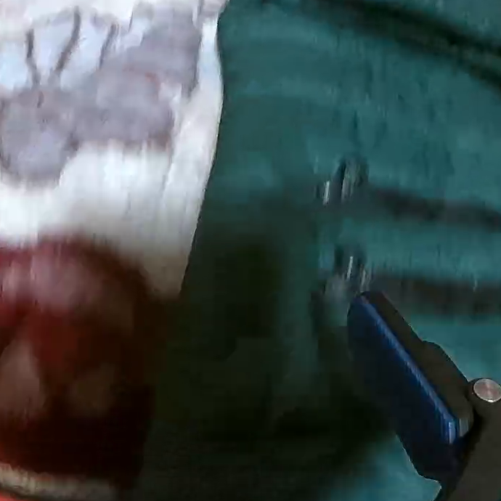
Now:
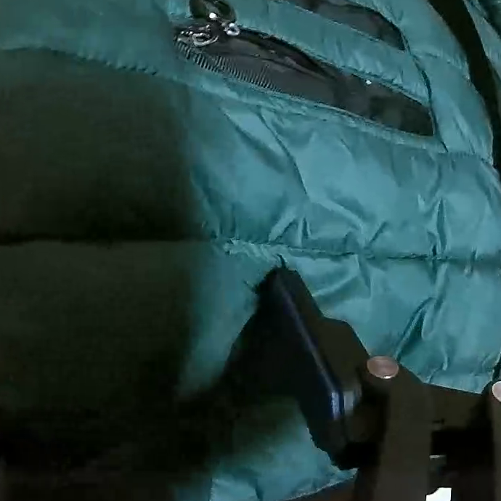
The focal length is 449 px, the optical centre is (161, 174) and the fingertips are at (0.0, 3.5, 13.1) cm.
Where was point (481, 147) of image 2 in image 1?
out of view
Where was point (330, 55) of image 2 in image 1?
[445, 272]
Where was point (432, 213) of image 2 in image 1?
out of view
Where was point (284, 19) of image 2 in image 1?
[407, 246]
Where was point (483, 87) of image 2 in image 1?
out of view
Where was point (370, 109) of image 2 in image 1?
[473, 307]
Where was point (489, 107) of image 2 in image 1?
out of view
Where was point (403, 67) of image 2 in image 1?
out of view
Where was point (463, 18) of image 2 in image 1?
out of view
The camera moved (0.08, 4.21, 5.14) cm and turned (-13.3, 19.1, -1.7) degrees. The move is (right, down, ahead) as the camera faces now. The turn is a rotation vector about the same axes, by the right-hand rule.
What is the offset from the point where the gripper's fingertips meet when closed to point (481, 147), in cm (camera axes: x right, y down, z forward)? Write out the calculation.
In image 1: out of view, so can't triangulate
Depth ≈ 15.8 cm
Right of the camera ≈ 13.9 cm
Down from the camera ≈ -1.1 cm
From the fingertips = (right, down, depth) - fingertips = (13.9, -1.1, 15.8) - (0.0, 3.5, 13.1) = (13.9, -4.6, 2.7) cm
Would the fingertips close on that exact spot? no
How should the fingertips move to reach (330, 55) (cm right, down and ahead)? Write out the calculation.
In image 1: (445, 272)
Lens distortion: too large to triangulate
Depth ≈ 14.2 cm
Right of the camera ≈ 5.8 cm
Down from the camera ≈ -4.1 cm
From the fingertips = (right, down, depth) - fingertips = (5.8, -4.1, 14.2) - (0.0, 3.5, 13.1) = (5.8, -7.6, 1.1) cm
Would the fingertips close on that exact spot? no
